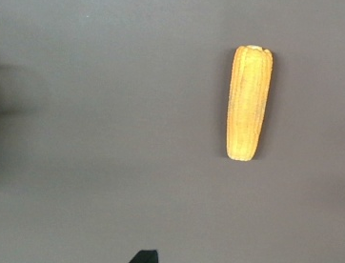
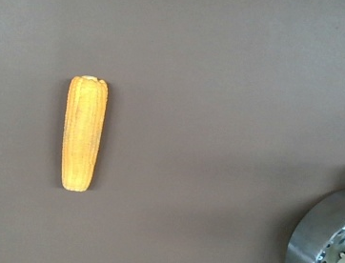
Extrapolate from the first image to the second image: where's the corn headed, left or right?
left
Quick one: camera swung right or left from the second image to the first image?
left
